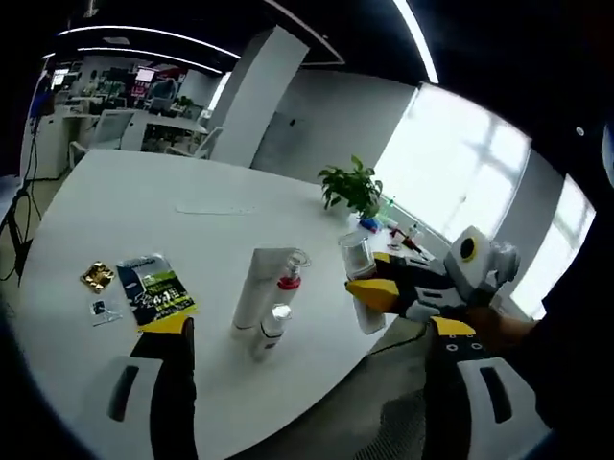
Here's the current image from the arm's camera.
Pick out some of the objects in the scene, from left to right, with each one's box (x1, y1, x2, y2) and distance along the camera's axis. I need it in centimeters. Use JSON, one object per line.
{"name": "white office chair", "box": [164, 126, 224, 159], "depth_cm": 176.7}
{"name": "small white bottle", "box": [249, 304, 292, 361], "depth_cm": 24.0}
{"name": "green potted plant", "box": [318, 155, 383, 218], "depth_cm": 106.7}

